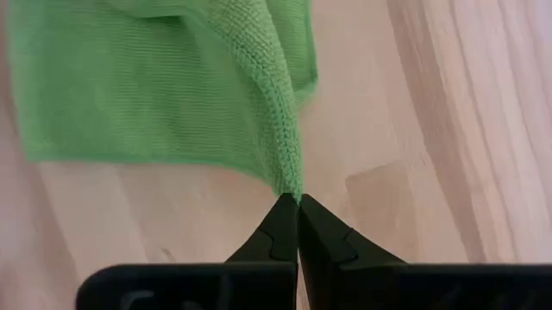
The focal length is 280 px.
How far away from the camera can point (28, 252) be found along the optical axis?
162 mm

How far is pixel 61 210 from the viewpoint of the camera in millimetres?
165

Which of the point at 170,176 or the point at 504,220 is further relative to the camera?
the point at 504,220

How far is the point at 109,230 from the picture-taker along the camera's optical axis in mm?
169

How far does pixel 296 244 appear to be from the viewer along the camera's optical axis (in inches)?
2.63

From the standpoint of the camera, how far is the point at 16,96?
157mm

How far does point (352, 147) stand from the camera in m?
0.19

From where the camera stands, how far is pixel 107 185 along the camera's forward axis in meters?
0.17

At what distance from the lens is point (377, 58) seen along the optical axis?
0.636 feet

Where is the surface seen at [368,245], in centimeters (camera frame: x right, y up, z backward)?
(2.3, -2.1, -6.6)

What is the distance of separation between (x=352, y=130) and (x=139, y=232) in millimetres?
152

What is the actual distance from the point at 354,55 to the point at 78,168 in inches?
7.48

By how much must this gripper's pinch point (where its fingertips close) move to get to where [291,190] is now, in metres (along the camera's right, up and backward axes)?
(-0.003, 0.005, -0.005)

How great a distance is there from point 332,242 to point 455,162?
0.596ft

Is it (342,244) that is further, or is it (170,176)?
(170,176)

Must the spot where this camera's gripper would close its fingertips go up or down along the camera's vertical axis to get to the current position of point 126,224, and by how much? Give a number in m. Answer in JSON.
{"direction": "down", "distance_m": 0.023}

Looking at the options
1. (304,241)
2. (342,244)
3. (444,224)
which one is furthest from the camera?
(444,224)

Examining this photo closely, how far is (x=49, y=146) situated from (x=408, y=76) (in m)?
0.23

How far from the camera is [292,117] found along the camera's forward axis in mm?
121

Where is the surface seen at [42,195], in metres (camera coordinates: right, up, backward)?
(-0.135, -0.022, -0.163)

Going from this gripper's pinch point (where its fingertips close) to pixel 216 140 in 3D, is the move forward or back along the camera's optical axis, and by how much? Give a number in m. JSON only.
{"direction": "forward", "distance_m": 0.062}

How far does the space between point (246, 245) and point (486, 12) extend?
0.825 ft

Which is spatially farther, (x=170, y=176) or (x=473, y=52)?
(x=473, y=52)

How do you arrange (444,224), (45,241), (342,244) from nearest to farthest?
(342,244)
(45,241)
(444,224)

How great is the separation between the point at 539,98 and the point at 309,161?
0.623ft

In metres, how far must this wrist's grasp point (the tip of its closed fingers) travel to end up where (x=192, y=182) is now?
0.09

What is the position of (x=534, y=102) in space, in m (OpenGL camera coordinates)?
(0.201, 0.042, -0.214)
